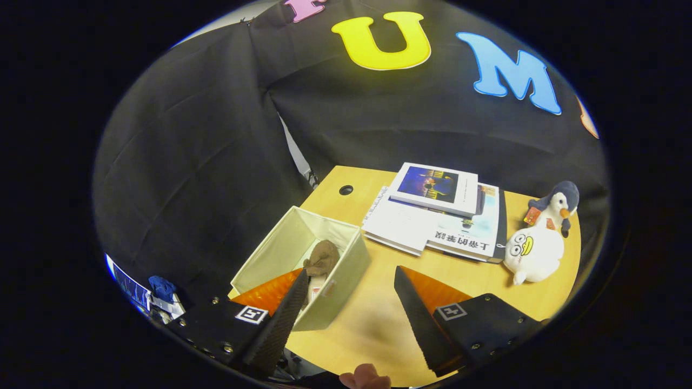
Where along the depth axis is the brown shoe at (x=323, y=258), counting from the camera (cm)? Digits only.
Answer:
41.8
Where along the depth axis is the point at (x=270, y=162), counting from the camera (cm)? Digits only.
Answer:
81.0
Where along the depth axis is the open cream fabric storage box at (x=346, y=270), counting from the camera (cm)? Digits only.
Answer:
30.4
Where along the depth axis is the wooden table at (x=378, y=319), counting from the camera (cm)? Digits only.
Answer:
29.5
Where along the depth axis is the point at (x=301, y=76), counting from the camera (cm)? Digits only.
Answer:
51.2
